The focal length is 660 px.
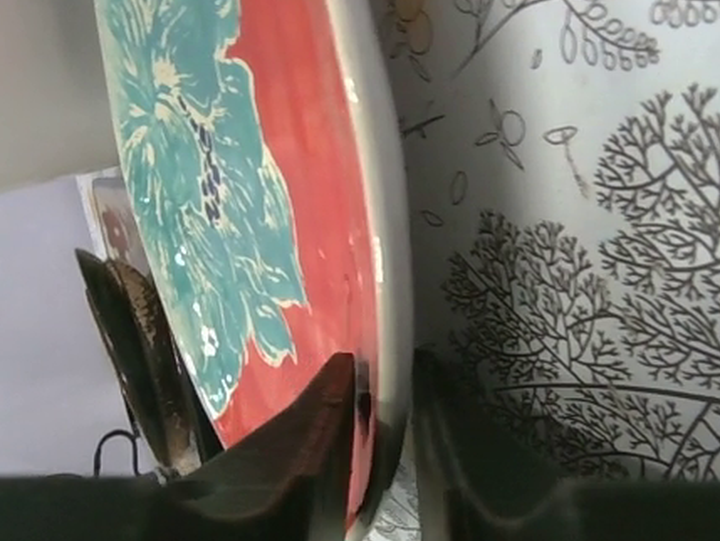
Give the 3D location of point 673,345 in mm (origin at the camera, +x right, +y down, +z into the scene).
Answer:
(43, 10, 89)

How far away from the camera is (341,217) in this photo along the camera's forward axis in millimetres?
150

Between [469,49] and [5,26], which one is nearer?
[469,49]

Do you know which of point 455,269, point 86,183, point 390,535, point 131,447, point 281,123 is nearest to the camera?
point 455,269

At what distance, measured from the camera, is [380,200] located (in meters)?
0.09

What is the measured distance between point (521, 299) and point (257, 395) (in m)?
0.14

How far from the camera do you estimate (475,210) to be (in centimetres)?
12.1

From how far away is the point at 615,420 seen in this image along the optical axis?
0.10 meters

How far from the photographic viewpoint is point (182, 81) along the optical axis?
0.23m

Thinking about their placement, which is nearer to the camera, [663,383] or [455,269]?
[663,383]

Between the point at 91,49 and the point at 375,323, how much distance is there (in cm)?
25.4

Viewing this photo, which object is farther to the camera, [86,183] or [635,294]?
[86,183]

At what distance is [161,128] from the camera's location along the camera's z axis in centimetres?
25.4

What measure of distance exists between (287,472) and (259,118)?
0.12 m

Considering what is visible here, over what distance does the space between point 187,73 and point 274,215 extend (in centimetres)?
6.6

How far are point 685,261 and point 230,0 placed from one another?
5.41 inches

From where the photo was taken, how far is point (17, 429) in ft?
2.89

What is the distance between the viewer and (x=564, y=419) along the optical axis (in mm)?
113

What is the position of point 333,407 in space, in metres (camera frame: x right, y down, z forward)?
(-0.004, 0.022, 0.108)

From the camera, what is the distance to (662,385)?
9.2 cm

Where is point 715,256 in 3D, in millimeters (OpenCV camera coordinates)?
(44, -2, 80)

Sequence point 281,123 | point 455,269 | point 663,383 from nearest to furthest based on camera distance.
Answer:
point 663,383, point 455,269, point 281,123

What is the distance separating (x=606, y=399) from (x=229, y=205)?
5.87 inches
